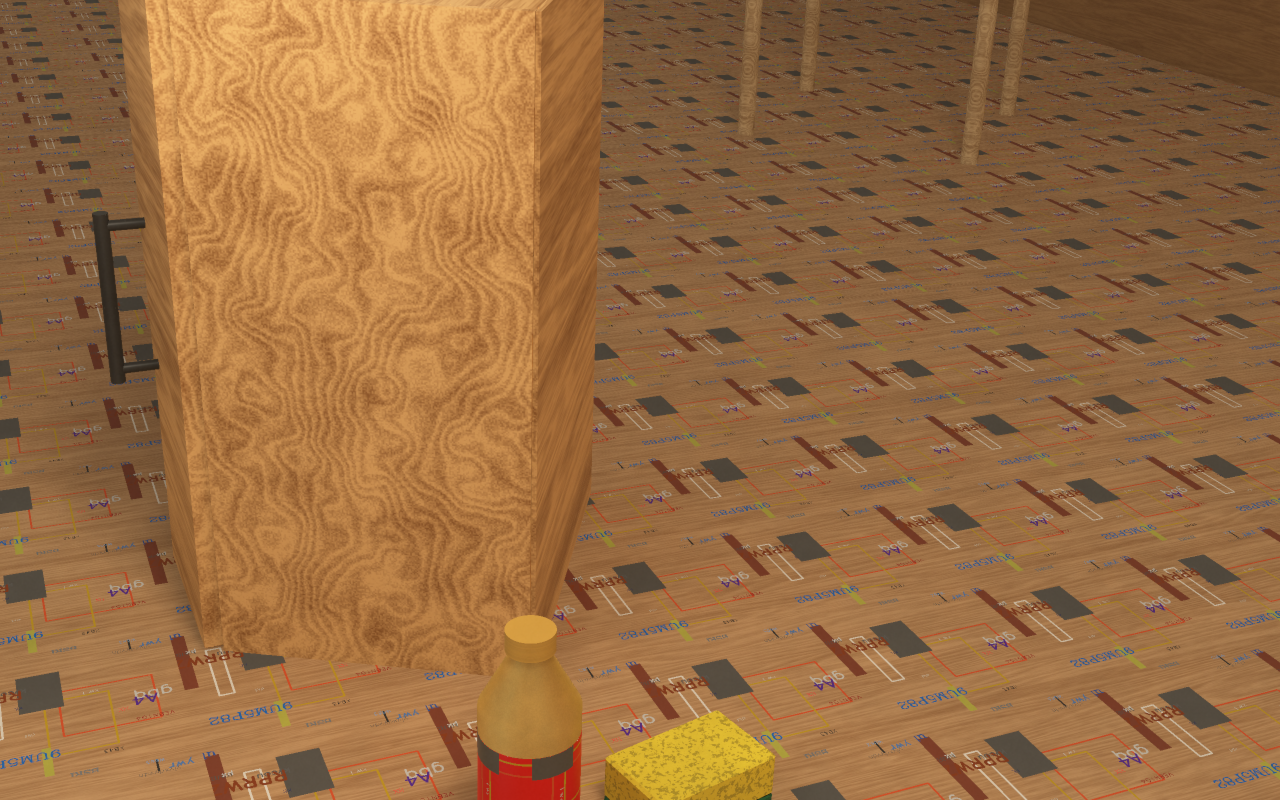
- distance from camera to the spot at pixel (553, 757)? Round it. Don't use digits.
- Eighty-eight centimetres.
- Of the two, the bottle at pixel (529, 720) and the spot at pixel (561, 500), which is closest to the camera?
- The bottle at pixel (529, 720).
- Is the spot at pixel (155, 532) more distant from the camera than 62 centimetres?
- Yes.
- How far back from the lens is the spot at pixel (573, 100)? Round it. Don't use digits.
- One hundred nine centimetres.
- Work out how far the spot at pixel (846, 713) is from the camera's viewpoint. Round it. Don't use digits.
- One hundred ten centimetres.
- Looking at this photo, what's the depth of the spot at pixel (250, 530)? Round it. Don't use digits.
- One hundred ten centimetres.
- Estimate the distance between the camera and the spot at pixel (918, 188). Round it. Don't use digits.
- Two hundred thirty-five centimetres.
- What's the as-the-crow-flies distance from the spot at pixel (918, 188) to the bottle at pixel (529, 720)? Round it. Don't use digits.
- One hundred sixty-three centimetres.
